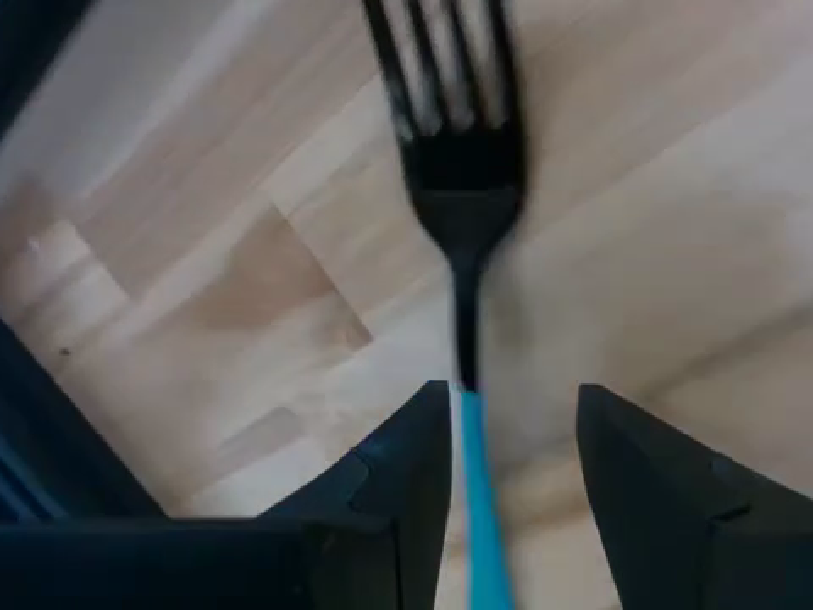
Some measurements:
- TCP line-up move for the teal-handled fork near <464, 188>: 0.4 inches to the left / 1.6 inches up
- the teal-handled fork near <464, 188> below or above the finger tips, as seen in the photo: above
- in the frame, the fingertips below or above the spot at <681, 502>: above
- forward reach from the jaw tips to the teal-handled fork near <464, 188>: 0.6 inches
